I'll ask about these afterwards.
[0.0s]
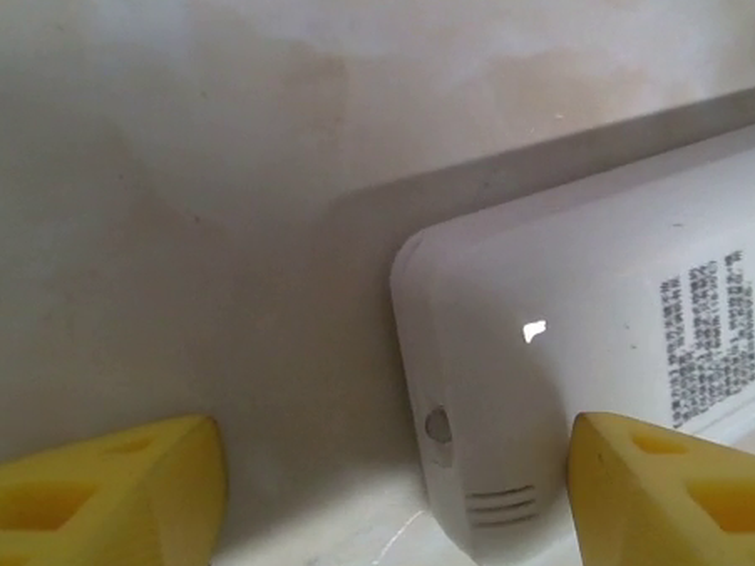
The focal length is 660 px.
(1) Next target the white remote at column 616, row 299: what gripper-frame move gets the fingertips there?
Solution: right 33 millimeters, up 16 millimeters and forward 12 millimeters
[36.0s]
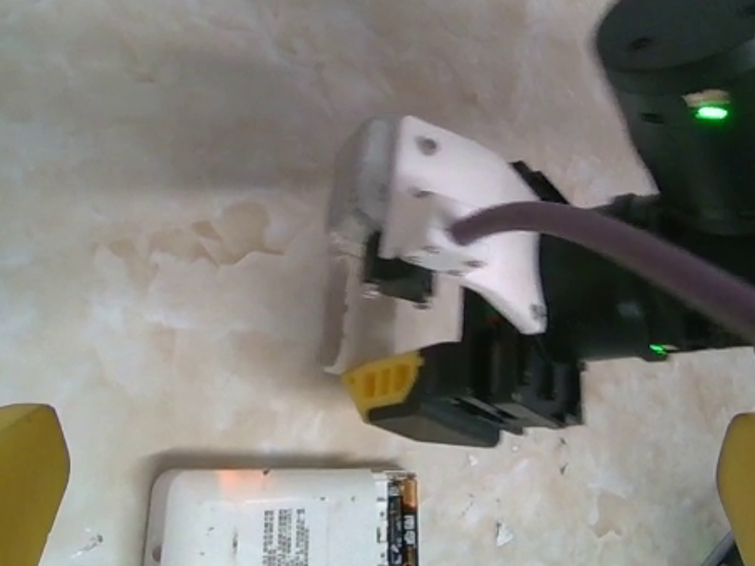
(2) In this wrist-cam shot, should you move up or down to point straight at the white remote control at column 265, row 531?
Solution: down
